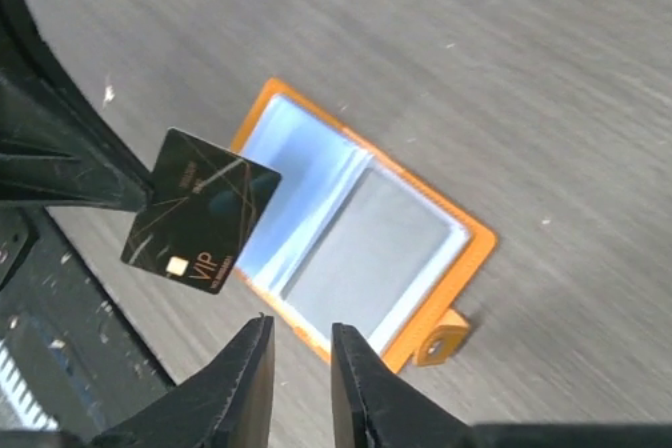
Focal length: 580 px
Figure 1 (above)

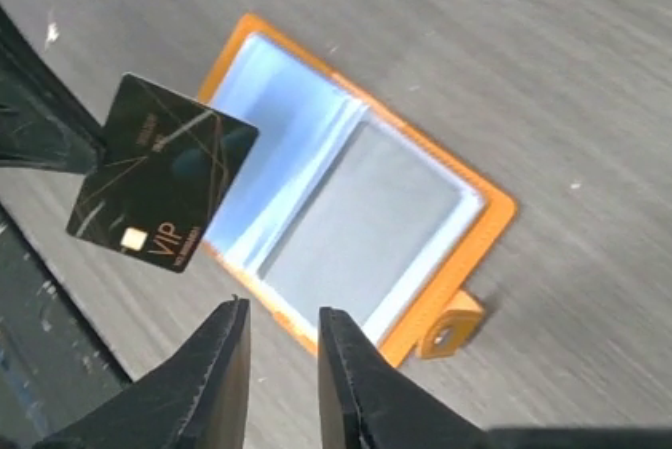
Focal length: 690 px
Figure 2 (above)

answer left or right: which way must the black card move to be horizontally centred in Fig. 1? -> Right.
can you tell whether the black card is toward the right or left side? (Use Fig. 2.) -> Left.
